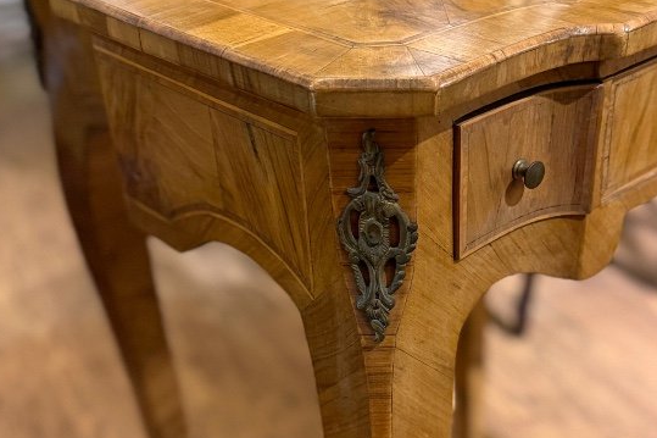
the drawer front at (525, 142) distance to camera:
106cm.
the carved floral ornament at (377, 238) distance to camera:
100cm.
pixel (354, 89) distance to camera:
95cm.
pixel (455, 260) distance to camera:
106cm.
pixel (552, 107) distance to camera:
107cm.
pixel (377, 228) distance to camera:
100cm.
